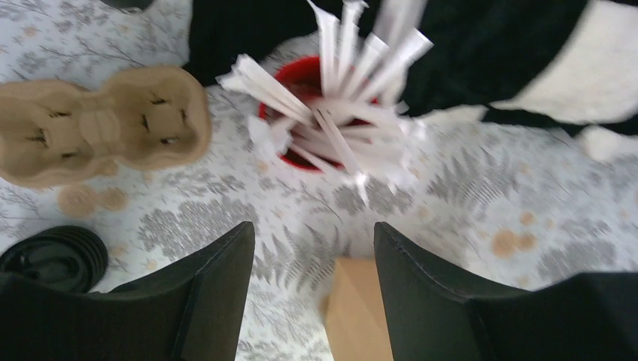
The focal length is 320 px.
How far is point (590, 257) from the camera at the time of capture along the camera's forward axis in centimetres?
55.0

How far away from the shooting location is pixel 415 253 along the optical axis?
0.335 feet

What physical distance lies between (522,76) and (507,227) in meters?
0.264

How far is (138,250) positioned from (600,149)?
629 mm

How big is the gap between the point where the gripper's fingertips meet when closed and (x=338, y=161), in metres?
0.156

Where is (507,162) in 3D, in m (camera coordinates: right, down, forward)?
(0.290, -0.034, 0.499)

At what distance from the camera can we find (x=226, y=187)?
43.1 centimetres

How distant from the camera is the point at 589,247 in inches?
21.54

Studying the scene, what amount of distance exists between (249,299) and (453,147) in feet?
1.213

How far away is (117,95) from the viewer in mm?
336

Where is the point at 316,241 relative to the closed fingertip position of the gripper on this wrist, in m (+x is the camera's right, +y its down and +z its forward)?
(-0.004, 0.062, 0.312)

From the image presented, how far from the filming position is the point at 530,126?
445 mm

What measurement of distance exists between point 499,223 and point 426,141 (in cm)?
18.3

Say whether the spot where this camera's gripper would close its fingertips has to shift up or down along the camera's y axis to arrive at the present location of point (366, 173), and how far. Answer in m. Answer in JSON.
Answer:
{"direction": "up", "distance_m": 0.027}

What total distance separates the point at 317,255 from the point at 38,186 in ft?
1.088

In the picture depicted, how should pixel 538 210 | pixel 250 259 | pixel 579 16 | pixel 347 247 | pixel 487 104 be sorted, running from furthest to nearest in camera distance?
pixel 538 210, pixel 347 247, pixel 487 104, pixel 579 16, pixel 250 259

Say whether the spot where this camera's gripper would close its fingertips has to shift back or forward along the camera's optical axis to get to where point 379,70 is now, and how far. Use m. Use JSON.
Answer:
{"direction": "forward", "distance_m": 0.120}

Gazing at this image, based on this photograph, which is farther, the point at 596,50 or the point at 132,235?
the point at 132,235

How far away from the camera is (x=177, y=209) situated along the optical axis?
42.4 centimetres

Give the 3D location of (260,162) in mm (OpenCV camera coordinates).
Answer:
(-80, -28, 434)

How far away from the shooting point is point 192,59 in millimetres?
384

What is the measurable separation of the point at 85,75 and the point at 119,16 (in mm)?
81

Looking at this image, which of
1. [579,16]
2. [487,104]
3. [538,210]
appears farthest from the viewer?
[538,210]

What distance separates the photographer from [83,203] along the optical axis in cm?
40.3

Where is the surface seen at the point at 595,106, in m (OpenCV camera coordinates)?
(0.328, -0.093, 0.382)

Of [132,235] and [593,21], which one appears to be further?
[132,235]

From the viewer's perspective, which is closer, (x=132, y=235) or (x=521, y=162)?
(x=132, y=235)
